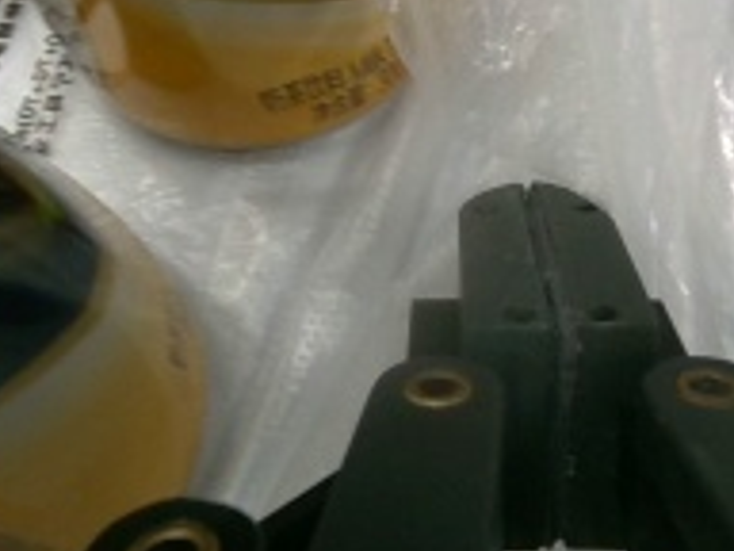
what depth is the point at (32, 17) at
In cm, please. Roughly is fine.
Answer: 14 centimetres
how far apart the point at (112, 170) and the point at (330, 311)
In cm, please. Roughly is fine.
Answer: 4 centimetres
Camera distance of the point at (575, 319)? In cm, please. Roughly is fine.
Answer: 8 centimetres
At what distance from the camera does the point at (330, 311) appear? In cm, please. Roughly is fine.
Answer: 12 centimetres
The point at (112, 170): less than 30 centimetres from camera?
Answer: Yep
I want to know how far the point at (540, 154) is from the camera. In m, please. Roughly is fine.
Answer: 0.10 metres
